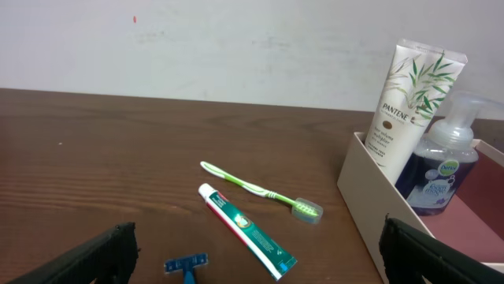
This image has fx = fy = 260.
Self-check: in my camera frame, up or down to aim at the razor @ 187,267? -> down
How far should you strafe to line up with the razor @ 187,267 (centimeters)? -> 6.5cm left
whats the distance gripper tips -> the toothbrush @ 260,189
Give it in centimeters. -> 25.8cm
